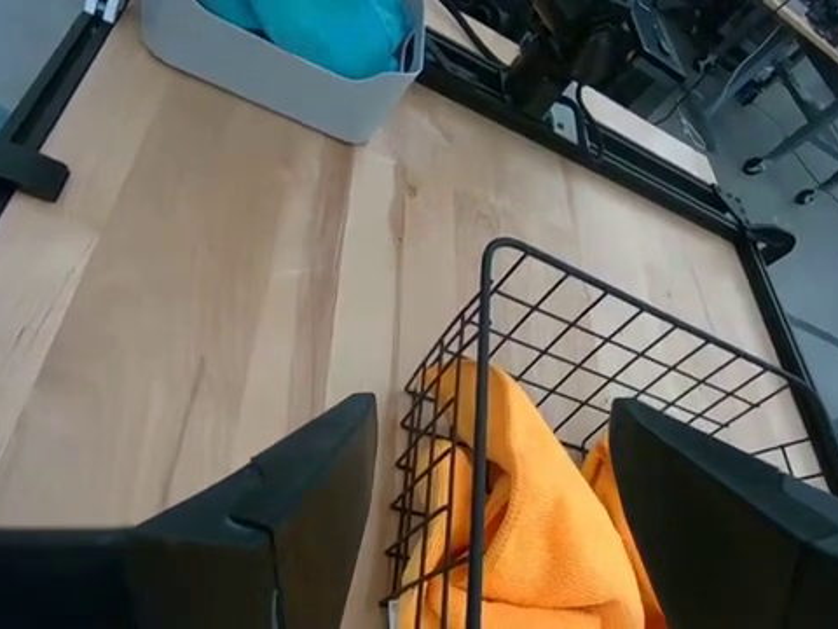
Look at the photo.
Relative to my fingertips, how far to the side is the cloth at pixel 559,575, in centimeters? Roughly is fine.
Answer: right 4 cm
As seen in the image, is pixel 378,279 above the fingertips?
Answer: yes
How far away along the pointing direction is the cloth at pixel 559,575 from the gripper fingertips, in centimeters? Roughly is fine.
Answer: 10 cm
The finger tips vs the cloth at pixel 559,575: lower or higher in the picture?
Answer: higher
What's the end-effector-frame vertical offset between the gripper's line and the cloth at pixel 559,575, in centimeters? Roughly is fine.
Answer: down 14 cm
